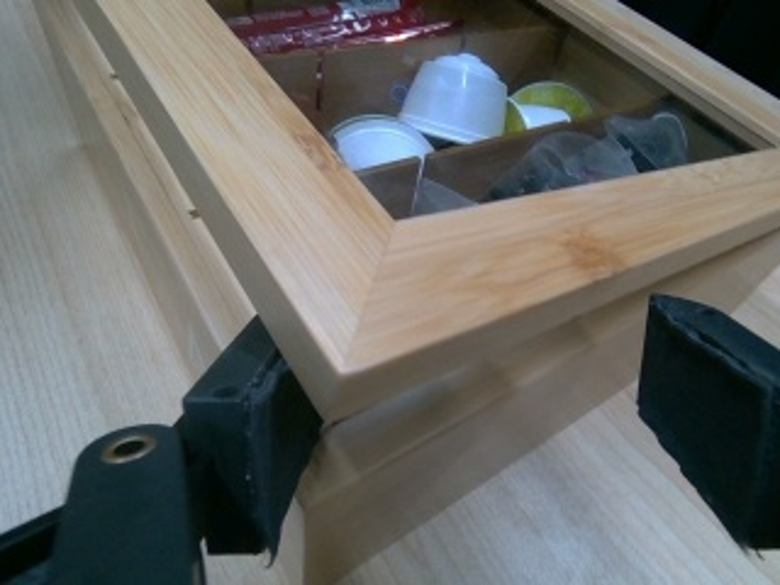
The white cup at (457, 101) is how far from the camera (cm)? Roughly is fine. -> It's 21 centimetres away.
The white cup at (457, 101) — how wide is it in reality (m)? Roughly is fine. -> I'd estimate 0.04 metres.
